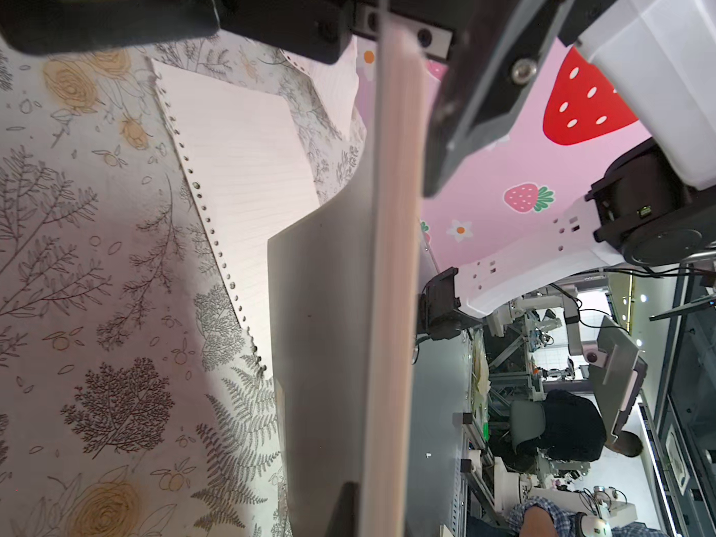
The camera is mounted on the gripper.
The approach-axis offset between the TCP and the torn loose page near (241, 154) is 285 millimeters.
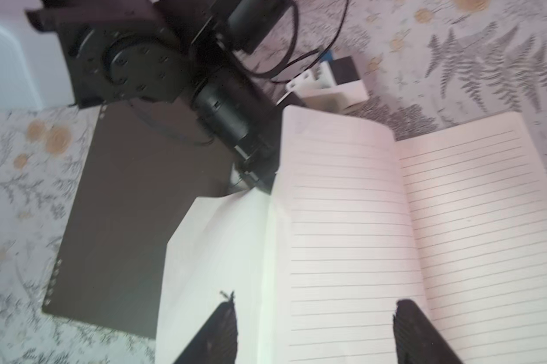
The approach-axis offset between the TCP and the cream notebook near (490, 236) is 154 millimeters.
